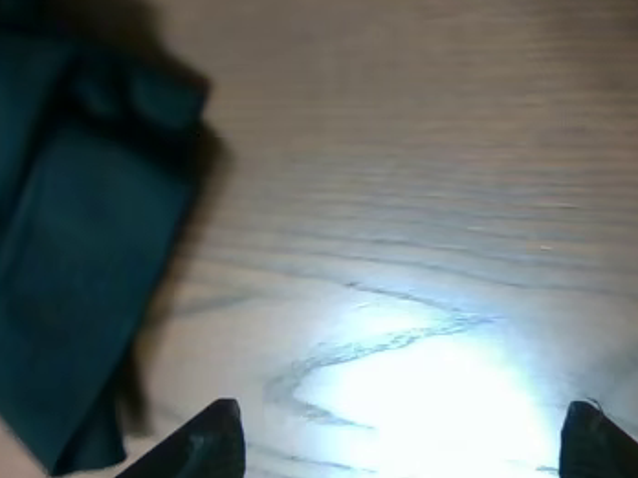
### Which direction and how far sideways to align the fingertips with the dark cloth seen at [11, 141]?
Left by 6.5 in.

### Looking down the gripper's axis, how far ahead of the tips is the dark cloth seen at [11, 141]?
6.5 in.

